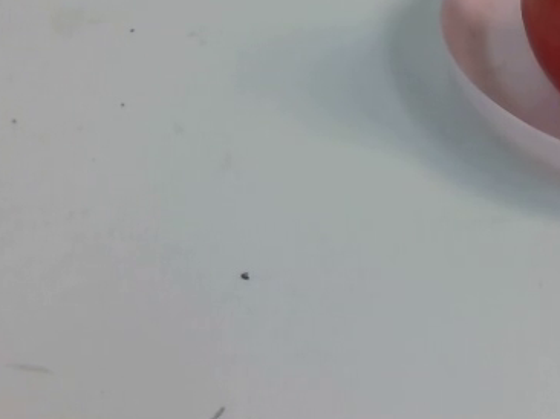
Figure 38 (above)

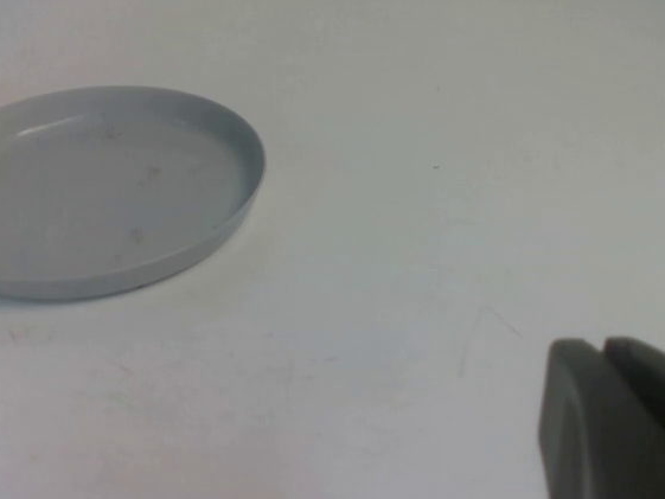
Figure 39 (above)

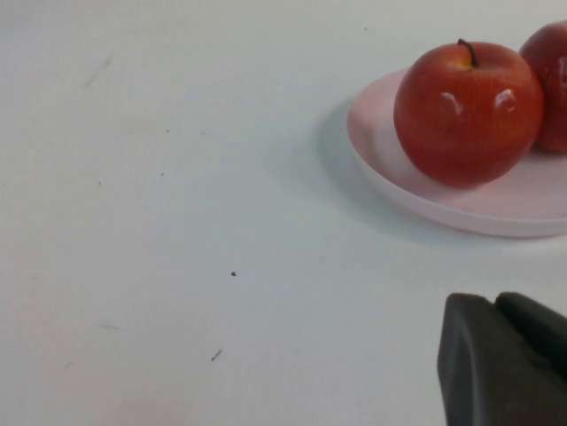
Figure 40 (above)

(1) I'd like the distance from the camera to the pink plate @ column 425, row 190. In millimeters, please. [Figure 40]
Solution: That's 329 millimetres.
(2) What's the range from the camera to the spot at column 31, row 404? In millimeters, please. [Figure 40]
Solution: Around 233 millimetres.
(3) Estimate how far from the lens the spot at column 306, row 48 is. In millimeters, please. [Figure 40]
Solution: It's about 486 millimetres away.
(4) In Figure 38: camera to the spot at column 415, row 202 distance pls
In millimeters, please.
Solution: Close to 306 millimetres.
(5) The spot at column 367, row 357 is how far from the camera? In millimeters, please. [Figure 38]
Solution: About 262 millimetres.
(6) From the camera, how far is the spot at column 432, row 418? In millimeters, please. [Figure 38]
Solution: It's roughly 246 millimetres from the lens.
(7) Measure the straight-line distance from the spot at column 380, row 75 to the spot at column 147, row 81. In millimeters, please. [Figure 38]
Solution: Around 91 millimetres.
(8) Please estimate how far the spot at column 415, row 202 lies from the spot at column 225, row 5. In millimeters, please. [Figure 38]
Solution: Best guess: 148 millimetres.
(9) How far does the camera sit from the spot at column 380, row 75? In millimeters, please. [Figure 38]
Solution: I'd estimate 359 millimetres.
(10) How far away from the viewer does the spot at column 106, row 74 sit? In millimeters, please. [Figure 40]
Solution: I'd say 460 millimetres.
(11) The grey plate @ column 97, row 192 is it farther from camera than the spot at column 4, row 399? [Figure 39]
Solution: yes
